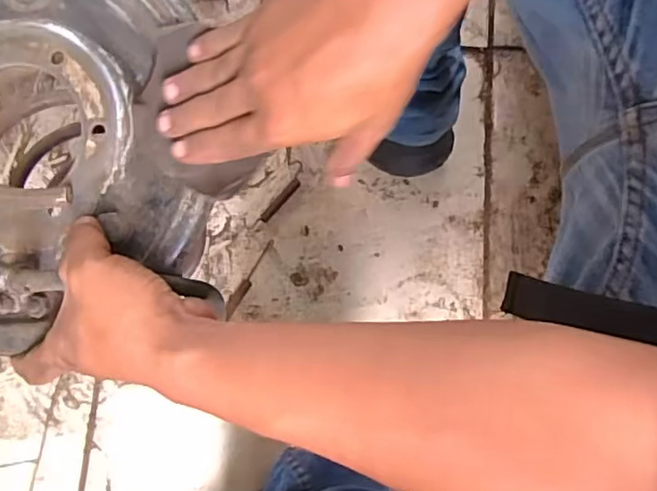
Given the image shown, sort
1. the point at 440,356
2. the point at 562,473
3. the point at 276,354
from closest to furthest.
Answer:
the point at 562,473 < the point at 440,356 < the point at 276,354

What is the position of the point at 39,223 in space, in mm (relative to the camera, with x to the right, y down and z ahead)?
(-184, -14, 365)

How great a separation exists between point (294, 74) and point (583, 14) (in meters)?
0.184

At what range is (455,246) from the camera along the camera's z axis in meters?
0.675

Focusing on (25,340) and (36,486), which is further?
(36,486)

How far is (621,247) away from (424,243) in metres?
0.345

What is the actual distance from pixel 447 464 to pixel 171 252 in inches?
7.84

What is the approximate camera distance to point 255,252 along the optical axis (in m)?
0.657

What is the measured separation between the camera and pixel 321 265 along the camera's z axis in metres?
0.662

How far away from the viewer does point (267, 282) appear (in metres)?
0.654

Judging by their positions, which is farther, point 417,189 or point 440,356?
point 417,189

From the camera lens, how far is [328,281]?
0.660 metres

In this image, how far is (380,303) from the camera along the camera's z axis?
25.97 inches

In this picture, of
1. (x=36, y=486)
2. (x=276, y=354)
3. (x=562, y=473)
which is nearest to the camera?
(x=562, y=473)

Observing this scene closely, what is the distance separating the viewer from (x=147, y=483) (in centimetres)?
61.4

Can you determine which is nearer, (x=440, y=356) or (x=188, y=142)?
(x=440, y=356)

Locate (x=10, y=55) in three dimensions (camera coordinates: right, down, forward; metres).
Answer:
(-0.207, -0.123, 0.365)

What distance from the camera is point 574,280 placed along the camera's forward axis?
1.151 feet

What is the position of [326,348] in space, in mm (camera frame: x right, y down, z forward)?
(-2, 46, 273)

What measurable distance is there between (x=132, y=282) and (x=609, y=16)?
0.981 ft

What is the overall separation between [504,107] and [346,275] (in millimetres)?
271

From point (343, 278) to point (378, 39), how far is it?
0.426 metres

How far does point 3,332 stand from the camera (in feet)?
1.169
